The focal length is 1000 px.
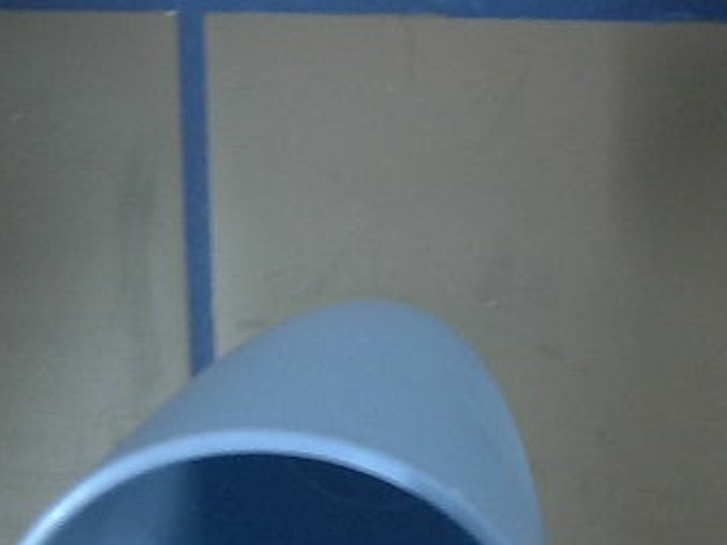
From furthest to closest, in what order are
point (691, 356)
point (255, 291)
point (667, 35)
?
point (255, 291) → point (691, 356) → point (667, 35)

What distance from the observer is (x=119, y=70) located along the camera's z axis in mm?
359

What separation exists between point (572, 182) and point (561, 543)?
13.6 centimetres

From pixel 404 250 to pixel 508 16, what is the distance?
0.290 feet

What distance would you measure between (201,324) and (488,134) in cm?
12.6

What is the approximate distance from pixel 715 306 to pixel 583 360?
0.050 m

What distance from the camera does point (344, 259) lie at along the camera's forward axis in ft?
1.179

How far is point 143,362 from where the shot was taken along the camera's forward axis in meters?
0.382

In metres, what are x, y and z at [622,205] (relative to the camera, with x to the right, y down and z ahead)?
(0.089, -0.023, 0.337)

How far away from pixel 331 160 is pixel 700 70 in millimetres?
129

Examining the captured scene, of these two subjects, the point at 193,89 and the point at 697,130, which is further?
the point at 193,89

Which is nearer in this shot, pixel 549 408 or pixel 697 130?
pixel 697 130

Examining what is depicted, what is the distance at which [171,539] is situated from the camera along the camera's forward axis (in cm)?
18.8

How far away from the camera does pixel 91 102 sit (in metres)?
0.363

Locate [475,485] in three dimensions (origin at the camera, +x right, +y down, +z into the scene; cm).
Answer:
(1.5, 2.9, 13.5)

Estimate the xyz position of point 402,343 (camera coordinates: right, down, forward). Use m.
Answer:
(0.009, 0.016, 0.228)

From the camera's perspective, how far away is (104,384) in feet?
1.269

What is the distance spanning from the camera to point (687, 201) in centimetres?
33.3

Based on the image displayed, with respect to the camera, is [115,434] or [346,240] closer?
[346,240]

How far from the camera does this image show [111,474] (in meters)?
0.123

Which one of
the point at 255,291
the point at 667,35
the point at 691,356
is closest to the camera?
the point at 667,35

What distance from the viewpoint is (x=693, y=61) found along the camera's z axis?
323mm

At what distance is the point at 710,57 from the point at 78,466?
277 millimetres
